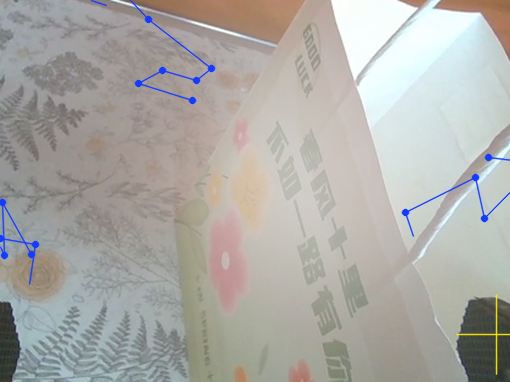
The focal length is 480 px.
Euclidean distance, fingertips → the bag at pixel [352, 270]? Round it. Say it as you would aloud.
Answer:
four inches
